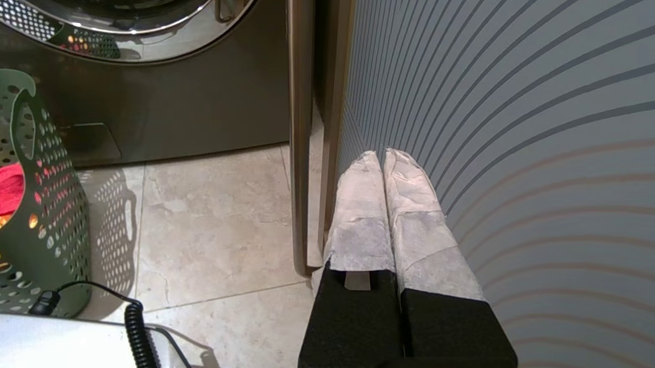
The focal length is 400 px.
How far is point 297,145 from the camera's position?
498 mm

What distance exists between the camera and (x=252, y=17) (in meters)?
0.760

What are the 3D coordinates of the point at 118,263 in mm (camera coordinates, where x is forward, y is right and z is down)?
(830, -419, 159)

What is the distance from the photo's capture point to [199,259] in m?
0.843

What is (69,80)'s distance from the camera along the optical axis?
78.6cm

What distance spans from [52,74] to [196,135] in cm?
28.6

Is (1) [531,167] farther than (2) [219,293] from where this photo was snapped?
No

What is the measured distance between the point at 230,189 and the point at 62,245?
0.362 metres

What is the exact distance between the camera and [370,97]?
410mm

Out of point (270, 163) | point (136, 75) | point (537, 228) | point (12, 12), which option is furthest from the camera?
point (270, 163)

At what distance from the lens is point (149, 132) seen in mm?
910

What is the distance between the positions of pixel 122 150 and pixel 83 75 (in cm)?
20.1

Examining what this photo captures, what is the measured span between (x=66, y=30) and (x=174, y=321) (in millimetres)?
545

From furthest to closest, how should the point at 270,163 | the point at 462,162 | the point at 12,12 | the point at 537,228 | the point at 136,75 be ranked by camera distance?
the point at 270,163, the point at 136,75, the point at 12,12, the point at 462,162, the point at 537,228

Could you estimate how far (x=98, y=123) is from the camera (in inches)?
34.16

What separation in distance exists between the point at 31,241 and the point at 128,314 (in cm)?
20.2

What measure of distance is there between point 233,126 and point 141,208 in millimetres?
271

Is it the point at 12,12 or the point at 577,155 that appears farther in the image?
the point at 12,12

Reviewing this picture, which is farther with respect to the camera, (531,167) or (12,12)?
(12,12)

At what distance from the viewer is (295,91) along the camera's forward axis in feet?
1.449

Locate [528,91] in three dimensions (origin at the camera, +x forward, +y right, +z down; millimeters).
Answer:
(208, 107, -49)

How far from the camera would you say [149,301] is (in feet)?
2.565

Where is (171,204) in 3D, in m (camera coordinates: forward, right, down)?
(0.923, -0.348, 0.046)
